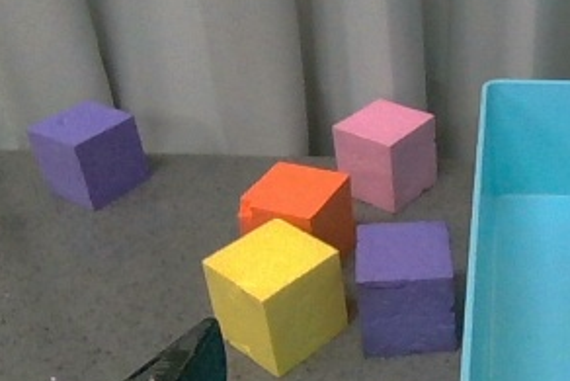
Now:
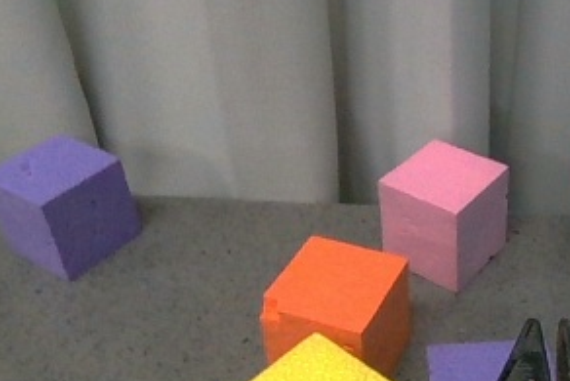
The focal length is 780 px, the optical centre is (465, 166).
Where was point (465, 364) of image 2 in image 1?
[384, 236]
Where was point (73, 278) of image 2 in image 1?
[97, 208]
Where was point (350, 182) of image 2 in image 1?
[318, 142]
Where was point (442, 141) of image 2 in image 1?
[385, 99]
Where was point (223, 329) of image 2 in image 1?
[213, 239]
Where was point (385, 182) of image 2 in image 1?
[338, 127]
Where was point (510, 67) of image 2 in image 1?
[442, 43]
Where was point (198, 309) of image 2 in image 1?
[193, 227]
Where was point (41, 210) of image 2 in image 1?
[74, 150]
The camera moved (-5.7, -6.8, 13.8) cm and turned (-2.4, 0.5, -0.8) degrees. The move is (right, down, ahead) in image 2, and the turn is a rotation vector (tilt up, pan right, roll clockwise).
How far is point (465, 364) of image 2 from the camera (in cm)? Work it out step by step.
Same point in image 1: (384, 236)
Lens distortion: small
With the camera's turn undone = (384, 236) rotated by (2.4, -0.5, 0.8) degrees = (377, 202)
Shift in y = 202 - 364 = -162 px
Pixels from centre = 202 - 166 = 36 px
Depth = (focal length · move down - pixels from centre · move ahead) / shift = (780 · (-6.8) - 36 · 13.8) / (-162) = (-5304 - 496.8) / (-162) = -5800.8 / (-162) = 35.8 cm
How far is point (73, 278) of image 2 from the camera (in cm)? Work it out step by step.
Same point in image 1: (97, 208)
Lens distortion: small
With the camera's turn undone = (97, 208) rotated by (2.4, -0.5, 0.8) degrees = (89, 170)
Shift in y = 170 - 278 = -108 px
Pixels from centre = 170 - 166 = 4 px
Depth = (focal length · move down - pixels from centre · move ahead) / shift = (780 · (-6.8) - 4 · 13.8) / (-108) = (-5304 - 55.2) / (-108) = -5359.2 / (-108) = 49.6 cm
